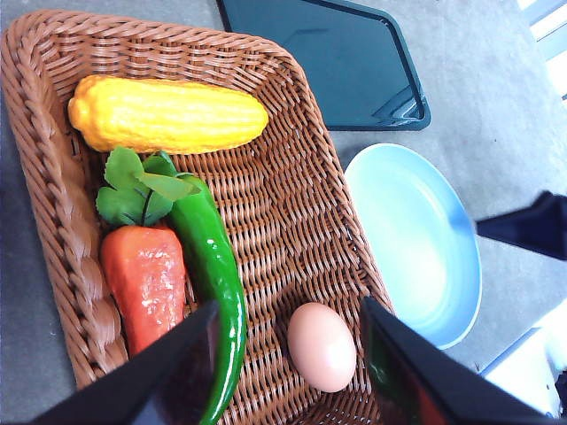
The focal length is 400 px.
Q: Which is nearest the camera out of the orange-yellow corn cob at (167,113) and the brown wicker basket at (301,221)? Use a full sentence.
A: Of the orange-yellow corn cob at (167,113) and the brown wicker basket at (301,221), nearest the camera position is the orange-yellow corn cob.
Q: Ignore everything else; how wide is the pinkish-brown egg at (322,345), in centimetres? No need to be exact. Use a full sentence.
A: The true width of the pinkish-brown egg at (322,345) is 4 centimeters.
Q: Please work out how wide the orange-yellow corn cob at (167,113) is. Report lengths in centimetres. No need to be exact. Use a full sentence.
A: A gripper closing on the orange-yellow corn cob at (167,113) needs an opening of about 4 centimeters.
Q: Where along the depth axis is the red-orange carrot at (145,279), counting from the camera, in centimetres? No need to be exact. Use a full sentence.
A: The red-orange carrot at (145,279) has a depth from the camera of 21 centimeters.
